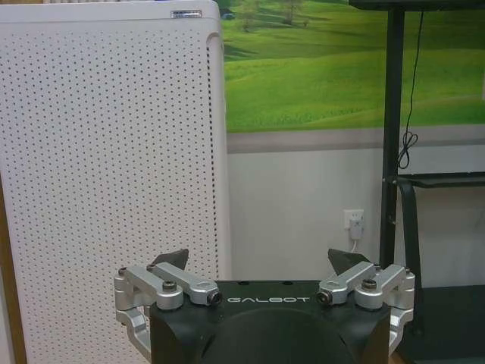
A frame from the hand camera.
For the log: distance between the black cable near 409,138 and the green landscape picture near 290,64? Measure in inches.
About 22.8 in
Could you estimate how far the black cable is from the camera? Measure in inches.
About 48.6 in
